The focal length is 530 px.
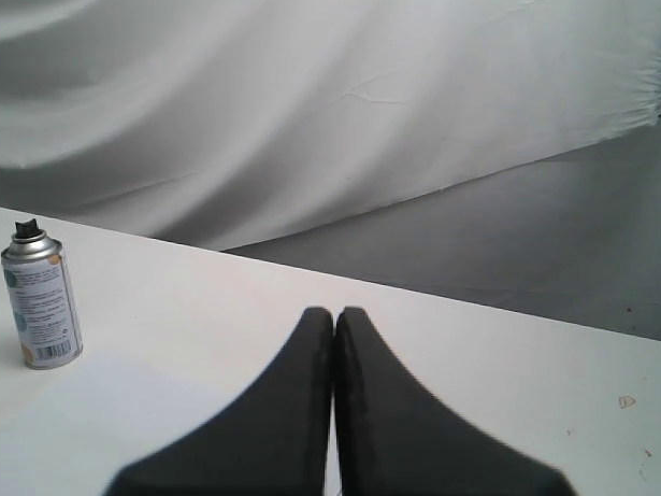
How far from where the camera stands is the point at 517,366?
58.4cm

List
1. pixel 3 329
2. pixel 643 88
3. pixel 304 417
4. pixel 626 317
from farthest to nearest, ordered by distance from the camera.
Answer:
1. pixel 626 317
2. pixel 643 88
3. pixel 3 329
4. pixel 304 417

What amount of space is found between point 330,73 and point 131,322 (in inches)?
21.14

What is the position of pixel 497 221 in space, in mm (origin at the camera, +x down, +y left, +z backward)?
(-48, -295, -942)

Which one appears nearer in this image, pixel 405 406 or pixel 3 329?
pixel 405 406

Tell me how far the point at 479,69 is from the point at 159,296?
599 mm

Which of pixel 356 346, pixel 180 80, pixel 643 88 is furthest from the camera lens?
pixel 180 80

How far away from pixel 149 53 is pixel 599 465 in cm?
100.5

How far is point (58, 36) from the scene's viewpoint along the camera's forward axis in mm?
1095

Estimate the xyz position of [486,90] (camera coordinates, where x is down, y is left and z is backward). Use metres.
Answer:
(-0.254, -0.252, -0.852)

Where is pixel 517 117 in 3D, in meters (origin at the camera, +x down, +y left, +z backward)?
(-0.210, -0.302, -0.854)

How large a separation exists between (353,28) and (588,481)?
2.369 ft

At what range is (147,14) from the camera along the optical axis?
39.79 inches

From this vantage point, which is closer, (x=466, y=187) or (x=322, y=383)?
(x=322, y=383)

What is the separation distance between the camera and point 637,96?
77.3 centimetres

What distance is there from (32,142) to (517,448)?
1230 millimetres

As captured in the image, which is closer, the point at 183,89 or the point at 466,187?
the point at 466,187

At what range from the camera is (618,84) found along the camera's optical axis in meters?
0.780

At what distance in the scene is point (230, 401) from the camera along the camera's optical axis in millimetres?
527

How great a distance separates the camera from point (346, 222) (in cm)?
104.4

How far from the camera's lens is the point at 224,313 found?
2.225ft

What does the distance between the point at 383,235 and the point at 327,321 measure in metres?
0.922

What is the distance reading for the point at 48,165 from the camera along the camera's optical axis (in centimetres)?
124.6
